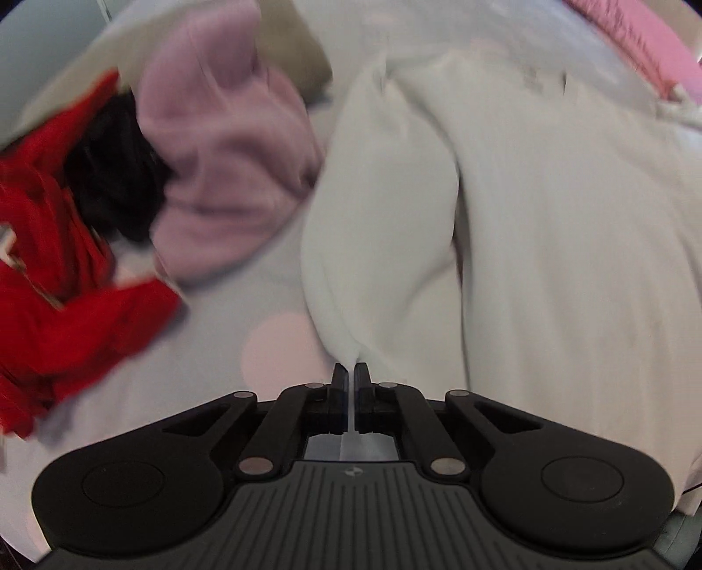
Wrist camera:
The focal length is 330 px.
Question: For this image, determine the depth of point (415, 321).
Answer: 23 cm

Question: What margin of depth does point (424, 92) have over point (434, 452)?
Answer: 26 cm

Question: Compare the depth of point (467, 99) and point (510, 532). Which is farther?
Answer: point (467, 99)

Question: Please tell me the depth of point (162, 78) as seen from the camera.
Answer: 20 cm

